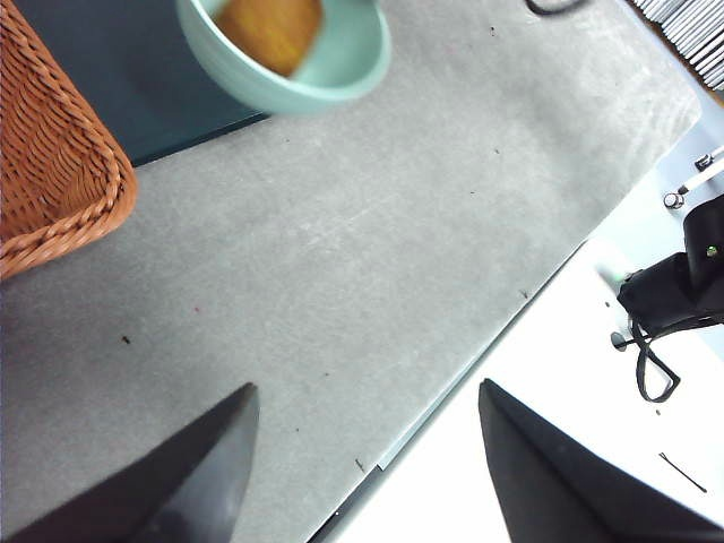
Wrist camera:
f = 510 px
If one arm comes in from the left edge of the photo and another from the right, which arm is farther from the basket @ (66, 174), right or left?
a: left b: right
b
If you had to point to where the basket @ (66, 174) isn't, would you point left or right of centre?
a: left b: right
b
